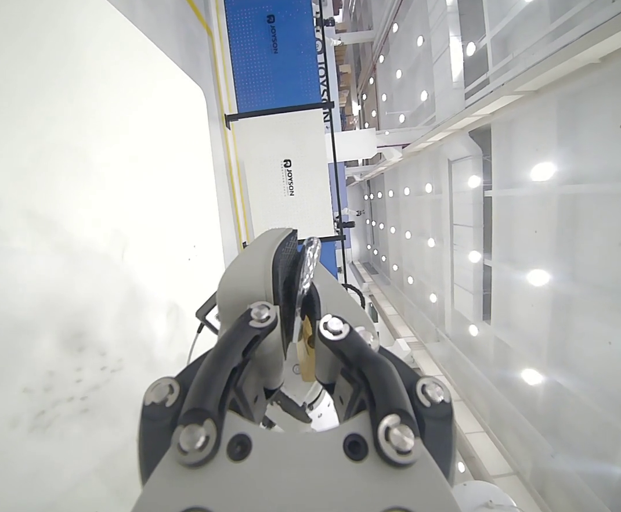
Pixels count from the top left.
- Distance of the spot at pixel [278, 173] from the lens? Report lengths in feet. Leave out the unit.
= 9.3
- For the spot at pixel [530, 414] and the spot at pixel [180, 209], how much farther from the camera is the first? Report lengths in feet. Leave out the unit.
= 18.2
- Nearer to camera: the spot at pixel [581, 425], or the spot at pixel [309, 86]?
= spot at pixel [309, 86]
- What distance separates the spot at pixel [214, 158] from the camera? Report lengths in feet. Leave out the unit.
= 7.6
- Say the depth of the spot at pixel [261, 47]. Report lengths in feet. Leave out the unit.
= 8.2
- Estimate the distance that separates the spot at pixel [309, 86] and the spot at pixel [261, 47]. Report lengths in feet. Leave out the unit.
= 1.8
